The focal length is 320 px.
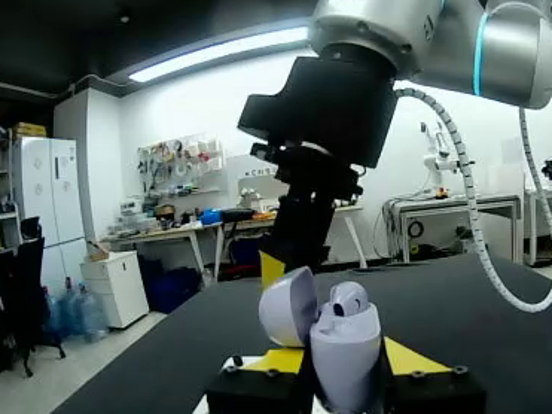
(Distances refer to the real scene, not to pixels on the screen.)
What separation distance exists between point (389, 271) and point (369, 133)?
19.54 inches

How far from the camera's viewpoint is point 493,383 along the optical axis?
0.202 m

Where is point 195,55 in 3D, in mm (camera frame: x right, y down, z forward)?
(-877, -1492, 2840)

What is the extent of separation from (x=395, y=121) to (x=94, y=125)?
3430mm

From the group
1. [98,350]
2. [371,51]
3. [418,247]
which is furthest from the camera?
[418,247]

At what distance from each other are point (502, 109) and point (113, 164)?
14.811ft

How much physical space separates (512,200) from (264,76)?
2.711 metres

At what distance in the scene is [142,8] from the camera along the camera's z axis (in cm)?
285.5

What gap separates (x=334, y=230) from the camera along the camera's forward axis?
3.066 meters

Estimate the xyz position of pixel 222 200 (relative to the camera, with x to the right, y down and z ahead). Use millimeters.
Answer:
(-575, -73, 3327)

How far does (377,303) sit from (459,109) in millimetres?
3012

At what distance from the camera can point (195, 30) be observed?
9.682 ft

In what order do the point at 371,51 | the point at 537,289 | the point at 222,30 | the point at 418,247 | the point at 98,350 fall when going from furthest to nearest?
the point at 222,30 → the point at 418,247 → the point at 98,350 → the point at 537,289 → the point at 371,51

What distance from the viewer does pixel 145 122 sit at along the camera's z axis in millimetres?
3603

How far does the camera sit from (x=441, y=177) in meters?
2.515

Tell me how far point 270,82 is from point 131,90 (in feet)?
6.329

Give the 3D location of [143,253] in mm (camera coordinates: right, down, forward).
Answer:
(-1589, 517, 3458)

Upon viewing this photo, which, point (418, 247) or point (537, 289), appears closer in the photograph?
point (537, 289)

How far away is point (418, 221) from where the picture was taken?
257.4 centimetres

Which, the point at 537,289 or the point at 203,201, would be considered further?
the point at 203,201

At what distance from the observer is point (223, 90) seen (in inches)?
130.97

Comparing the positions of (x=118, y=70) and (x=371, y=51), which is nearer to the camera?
(x=371, y=51)

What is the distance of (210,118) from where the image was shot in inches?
132.41
